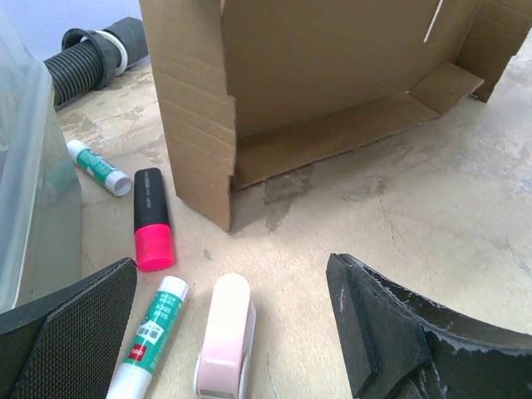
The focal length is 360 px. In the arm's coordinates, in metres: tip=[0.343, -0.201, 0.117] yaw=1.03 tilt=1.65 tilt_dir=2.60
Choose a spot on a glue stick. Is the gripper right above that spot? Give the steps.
Glue stick: at (150, 337)
Going straight down, the gripper lands at: (245, 336)
Offset right in the picture ≈ -0.057 m
Offset up in the picture ≈ 0.008 m
Picture right, in the arm's axes = (cos(yaw), sin(yaw)) = (cos(1.03), sin(1.03)) = (0.515, 0.857)
Picture up, in the arm's axes = (-sin(yaw), cos(yaw)) = (-0.857, 0.515)
Move = offset right · picture right + offset up · picture up = -0.057 · (0.515, 0.857) + 0.008 · (-0.857, 0.515) = (-0.036, -0.045) m
Target = tip + move = (0.343, -0.201) + (-0.036, -0.045) = (0.307, -0.246) m
Distance to move = √((-0.036)² + (-0.045)²) = 0.058 m
Lined up (within 0.02 m)? 0.058 ≥ 0.02, so no
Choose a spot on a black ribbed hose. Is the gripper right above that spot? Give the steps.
Black ribbed hose: at (93, 54)
Going straight down, the gripper lands at: (245, 336)
Offset right in the picture ≈ -0.182 m
Offset up in the picture ≈ 0.330 m
Picture right, in the arm's axes = (cos(yaw), sin(yaw)) = (cos(1.03), sin(1.03)) = (0.515, 0.857)
Picture up, in the arm's axes = (-sin(yaw), cos(yaw)) = (-0.857, 0.515)
Move = offset right · picture right + offset up · picture up = -0.182 · (0.515, 0.857) + 0.330 · (-0.857, 0.515) = (-0.377, 0.014) m
Target = tip + move = (0.343, -0.201) + (-0.377, 0.014) = (-0.034, -0.187) m
Distance to move = √((-0.377)² + 0.014²) = 0.377 m
Lined up (within 0.02 m)? 0.377 ≥ 0.02, so no
